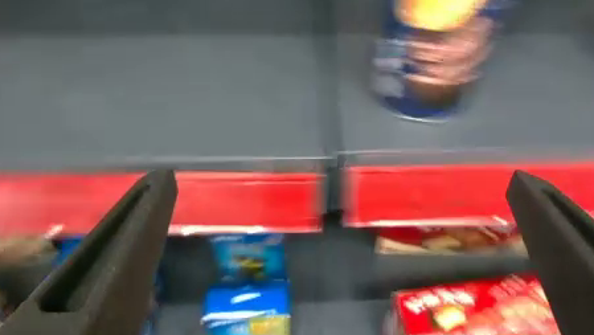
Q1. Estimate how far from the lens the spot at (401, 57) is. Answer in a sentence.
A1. Looking through the camera, the spot at (401, 57) is about 246 millimetres away.

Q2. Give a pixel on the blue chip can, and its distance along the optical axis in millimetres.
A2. (442, 31), 228 millimetres

